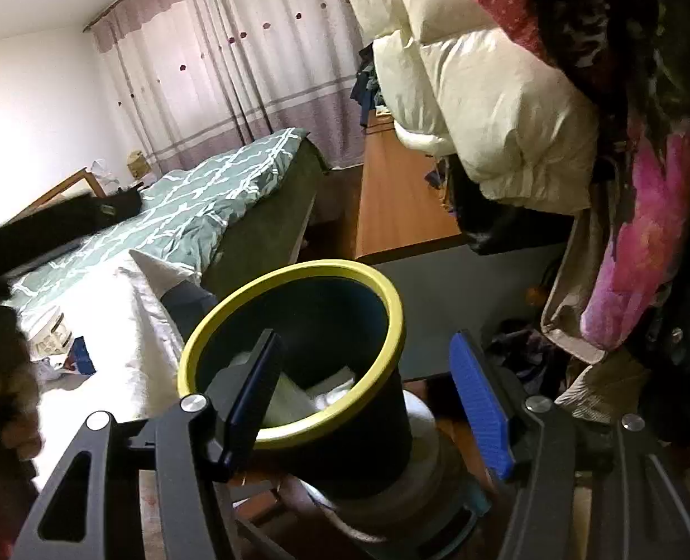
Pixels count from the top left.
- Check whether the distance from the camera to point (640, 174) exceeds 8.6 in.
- No.
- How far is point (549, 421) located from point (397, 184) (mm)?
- Roughly 824 mm.
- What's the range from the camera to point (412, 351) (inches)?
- Roughly 30 in.
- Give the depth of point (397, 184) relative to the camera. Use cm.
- Roughly 84 cm.
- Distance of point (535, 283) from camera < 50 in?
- Yes.
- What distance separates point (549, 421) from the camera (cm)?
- Roughly 7 cm.
